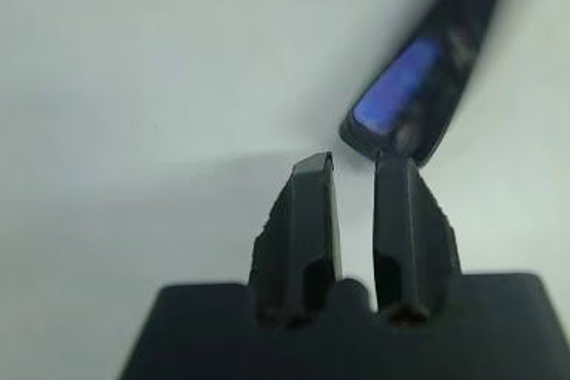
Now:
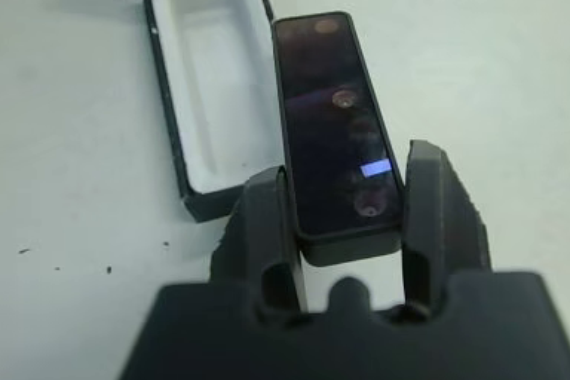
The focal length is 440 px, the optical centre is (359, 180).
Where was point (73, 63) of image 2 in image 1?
out of view
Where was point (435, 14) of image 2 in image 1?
out of view
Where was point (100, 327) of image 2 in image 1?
[211, 50]
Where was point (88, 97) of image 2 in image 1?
out of view
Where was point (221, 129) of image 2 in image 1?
out of view
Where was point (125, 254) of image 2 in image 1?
out of view
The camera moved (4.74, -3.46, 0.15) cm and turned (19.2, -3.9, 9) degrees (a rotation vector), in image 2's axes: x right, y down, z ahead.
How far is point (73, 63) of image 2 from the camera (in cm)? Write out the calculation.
Match in image 1: out of view, so can't triangulate
Depth ≈ 18.4 cm
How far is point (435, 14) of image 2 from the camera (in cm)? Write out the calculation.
Match in image 1: out of view, so can't triangulate
Depth ≈ 21.3 cm
